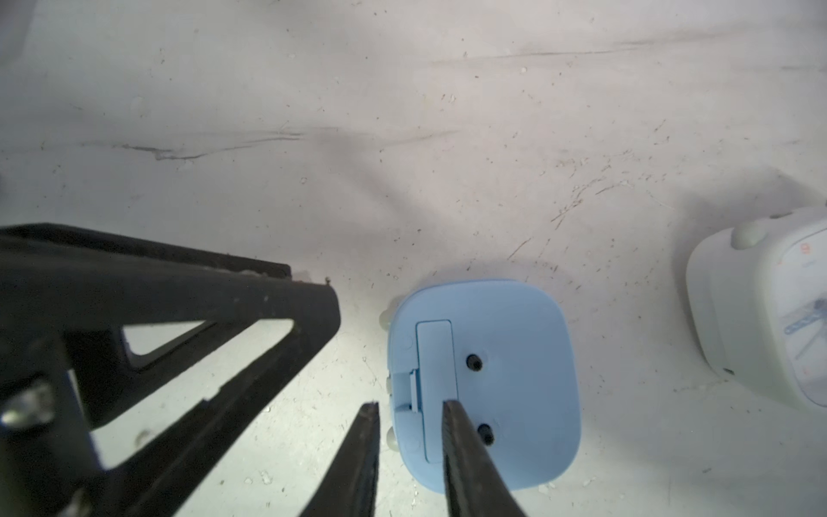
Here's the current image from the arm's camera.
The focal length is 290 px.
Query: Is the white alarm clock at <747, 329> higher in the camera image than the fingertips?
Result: yes
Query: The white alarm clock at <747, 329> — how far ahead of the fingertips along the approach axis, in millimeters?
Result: 53
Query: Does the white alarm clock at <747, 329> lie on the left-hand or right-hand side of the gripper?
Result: right
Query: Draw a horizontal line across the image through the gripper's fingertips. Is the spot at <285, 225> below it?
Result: no
